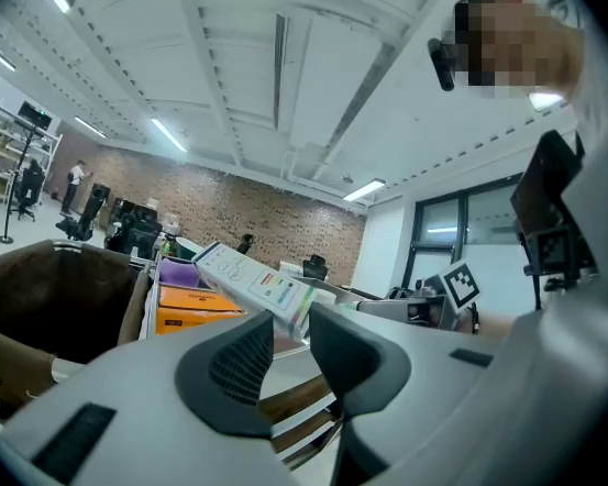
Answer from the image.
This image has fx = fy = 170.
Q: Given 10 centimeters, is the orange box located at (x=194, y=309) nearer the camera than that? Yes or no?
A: No
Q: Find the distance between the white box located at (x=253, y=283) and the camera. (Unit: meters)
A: Approximately 0.114 meters
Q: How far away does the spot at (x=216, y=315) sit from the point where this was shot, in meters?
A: Approximately 0.254 meters
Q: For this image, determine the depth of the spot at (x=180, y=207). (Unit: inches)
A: Approximately 125.0 inches
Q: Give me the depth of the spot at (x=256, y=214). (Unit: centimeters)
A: Approximately 363.4 centimeters
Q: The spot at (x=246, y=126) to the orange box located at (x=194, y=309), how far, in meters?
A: Approximately 2.963 meters
